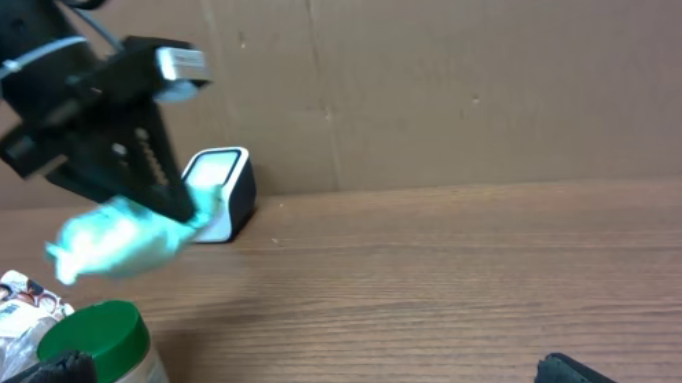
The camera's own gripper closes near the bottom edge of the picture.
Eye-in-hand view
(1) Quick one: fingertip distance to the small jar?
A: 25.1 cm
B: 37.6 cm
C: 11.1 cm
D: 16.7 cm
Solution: A
